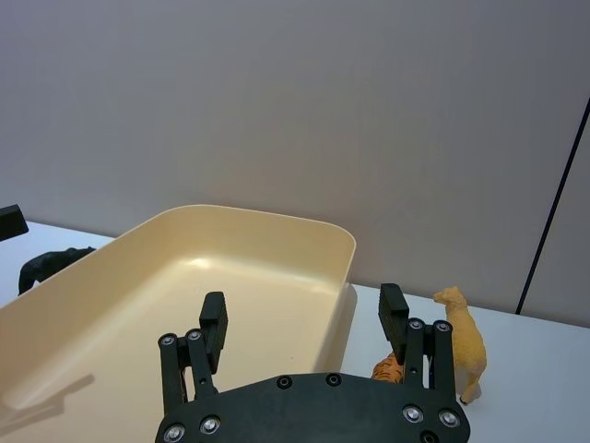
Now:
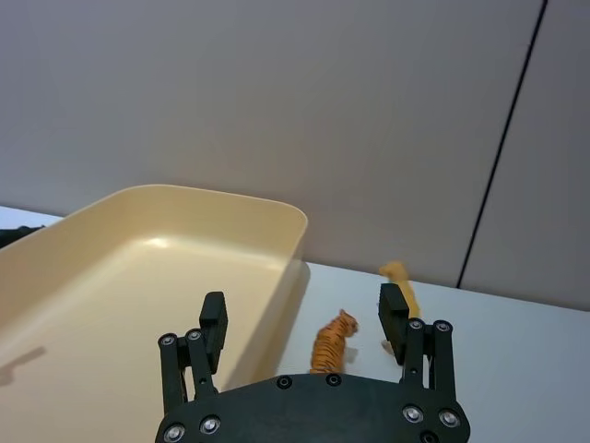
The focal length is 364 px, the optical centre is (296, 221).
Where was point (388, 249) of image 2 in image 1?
[441, 272]
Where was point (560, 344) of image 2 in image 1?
out of view
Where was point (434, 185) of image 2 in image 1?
[493, 204]
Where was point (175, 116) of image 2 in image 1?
[219, 136]
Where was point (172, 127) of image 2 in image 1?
[216, 147]
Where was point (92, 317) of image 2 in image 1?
[138, 342]
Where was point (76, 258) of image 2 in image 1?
[122, 281]
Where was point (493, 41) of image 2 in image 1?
[564, 49]
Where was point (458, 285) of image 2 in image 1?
[518, 311]
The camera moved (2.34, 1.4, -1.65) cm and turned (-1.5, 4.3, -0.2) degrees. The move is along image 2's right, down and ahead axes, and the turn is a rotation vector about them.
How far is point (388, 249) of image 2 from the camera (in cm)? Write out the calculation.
Match in image 1: (441, 272)
Lens distortion: small
Corrected for the turn = (441, 272) rotated by (1.5, -4.3, 0.2) degrees = (410, 262)
Parallax in x = 410 - 388 = 22 px
Pixels from centre = 410 - 296 = 114 px
Depth = (focal length × move right - pixels from centre × move ahead) / parallax = (364 × 2.34 - 114 × (-1.65)) / 22 = (851.76 - (-188.1)) / 22 = 1039.86 / 22 = 47.3 cm
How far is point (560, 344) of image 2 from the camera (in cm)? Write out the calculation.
Match in image 1: out of view, so can't triangulate
Estimated depth ≈ 39.3 cm
